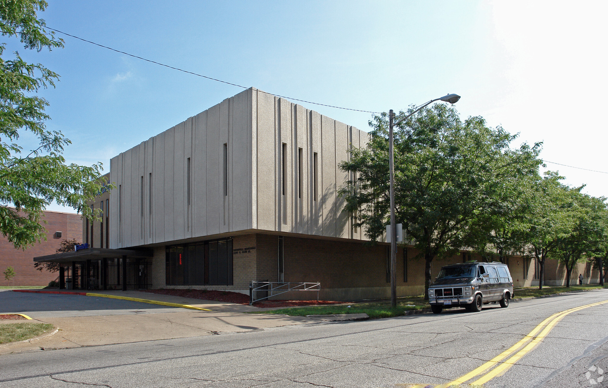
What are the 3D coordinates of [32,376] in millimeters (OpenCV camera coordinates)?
(-4194, 2818, 6758)

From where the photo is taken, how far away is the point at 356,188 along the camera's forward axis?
26344 mm

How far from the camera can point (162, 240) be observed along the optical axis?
27.5m

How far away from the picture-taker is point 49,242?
2205 inches

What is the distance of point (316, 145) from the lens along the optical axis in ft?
80.4

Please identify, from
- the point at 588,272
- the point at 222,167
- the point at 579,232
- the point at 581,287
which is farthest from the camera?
the point at 588,272

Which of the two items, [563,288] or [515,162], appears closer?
[515,162]

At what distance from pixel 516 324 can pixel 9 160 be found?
1451 centimetres

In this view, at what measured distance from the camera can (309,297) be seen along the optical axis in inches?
992

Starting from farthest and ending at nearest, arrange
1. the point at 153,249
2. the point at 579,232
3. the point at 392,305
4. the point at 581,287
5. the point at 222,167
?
the point at 581,287 → the point at 579,232 → the point at 153,249 → the point at 222,167 → the point at 392,305

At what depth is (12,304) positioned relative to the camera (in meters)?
20.5

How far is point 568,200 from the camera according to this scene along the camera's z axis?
34.5 meters

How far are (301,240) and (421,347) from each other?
17056 millimetres

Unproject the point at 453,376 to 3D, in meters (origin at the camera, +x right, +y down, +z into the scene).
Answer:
(2.12, 2.58, 6.19)

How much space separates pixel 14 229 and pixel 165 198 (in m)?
15.3

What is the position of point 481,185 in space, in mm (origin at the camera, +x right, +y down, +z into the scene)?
(7988, -395, 19734)

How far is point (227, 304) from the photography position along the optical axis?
819 inches

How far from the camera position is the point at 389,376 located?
620cm

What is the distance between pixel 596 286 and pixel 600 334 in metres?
49.7

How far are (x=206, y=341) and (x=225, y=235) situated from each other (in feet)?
43.8

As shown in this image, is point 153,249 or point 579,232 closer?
point 153,249

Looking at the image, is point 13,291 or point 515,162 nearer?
point 515,162

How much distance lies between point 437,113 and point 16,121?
18738mm
